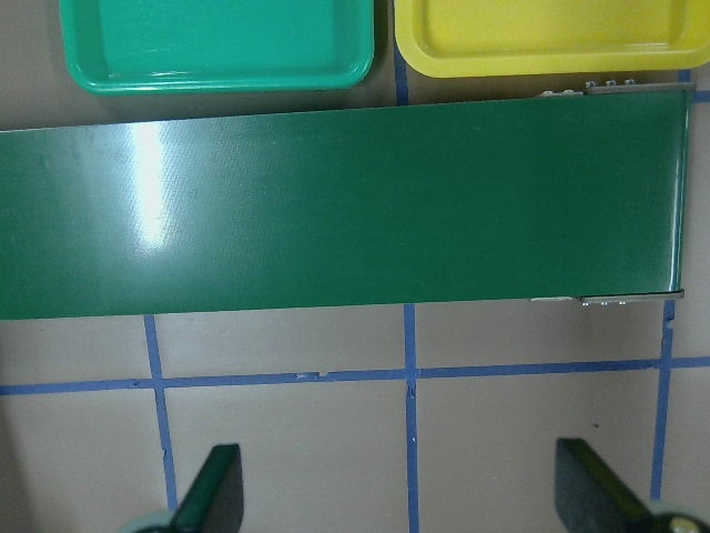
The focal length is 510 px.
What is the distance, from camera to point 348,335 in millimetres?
484

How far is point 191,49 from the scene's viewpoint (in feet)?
1.43

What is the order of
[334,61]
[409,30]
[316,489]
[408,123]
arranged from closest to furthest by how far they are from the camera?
[408,123] < [409,30] < [334,61] < [316,489]

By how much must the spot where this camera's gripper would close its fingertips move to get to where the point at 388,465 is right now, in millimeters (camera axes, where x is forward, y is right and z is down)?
(351, 16, 142)

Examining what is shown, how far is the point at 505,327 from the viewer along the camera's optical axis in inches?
18.81

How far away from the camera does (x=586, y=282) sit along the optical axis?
0.40m

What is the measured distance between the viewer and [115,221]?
0.40 meters

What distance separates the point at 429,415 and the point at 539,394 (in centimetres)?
10.7

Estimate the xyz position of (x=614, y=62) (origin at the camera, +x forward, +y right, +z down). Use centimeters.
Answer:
(40.4, 20.0, -15.8)

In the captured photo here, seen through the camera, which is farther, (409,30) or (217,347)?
(217,347)

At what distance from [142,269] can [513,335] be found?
1.081ft

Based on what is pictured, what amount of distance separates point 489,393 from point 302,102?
320 millimetres

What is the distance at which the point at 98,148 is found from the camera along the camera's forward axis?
1.279 feet

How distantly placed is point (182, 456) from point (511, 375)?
337 mm

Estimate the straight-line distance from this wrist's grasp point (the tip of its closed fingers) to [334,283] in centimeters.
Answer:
24.9

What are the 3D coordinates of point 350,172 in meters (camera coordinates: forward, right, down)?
(0.387, -0.009, -0.068)

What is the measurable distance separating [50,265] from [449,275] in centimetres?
31.6

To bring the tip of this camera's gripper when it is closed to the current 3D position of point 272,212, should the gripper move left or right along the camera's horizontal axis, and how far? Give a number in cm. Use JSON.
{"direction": "left", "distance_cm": 8.0}

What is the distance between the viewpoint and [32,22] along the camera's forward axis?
1.432 feet

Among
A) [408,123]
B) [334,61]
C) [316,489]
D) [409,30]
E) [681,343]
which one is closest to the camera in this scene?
[408,123]

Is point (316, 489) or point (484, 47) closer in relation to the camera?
point (484, 47)

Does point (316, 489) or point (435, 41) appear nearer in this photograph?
point (435, 41)

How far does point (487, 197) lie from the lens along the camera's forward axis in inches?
15.24

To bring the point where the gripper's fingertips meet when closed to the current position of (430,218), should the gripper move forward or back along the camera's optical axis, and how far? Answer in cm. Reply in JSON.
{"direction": "forward", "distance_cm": 23.2}

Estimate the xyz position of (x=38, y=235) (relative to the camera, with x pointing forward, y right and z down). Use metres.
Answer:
(0.403, -0.255, -0.021)

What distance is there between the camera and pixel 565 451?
0.14m

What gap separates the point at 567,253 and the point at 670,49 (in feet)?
0.61
